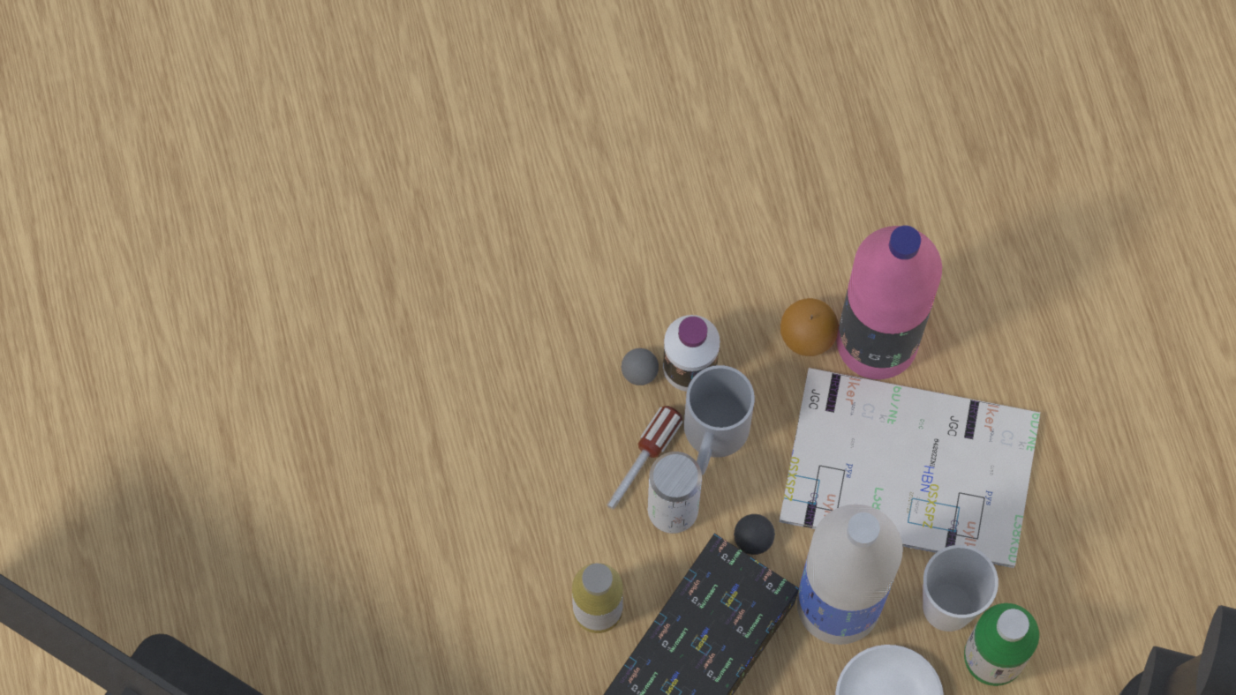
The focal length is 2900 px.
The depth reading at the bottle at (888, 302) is 2.86m.
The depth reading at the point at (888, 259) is 2.83m.
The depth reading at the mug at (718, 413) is 3.07m.
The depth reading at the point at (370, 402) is 3.08m.
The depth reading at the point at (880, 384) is 3.08m.
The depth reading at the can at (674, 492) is 2.91m.
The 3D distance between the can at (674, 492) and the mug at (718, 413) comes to 0.19m.
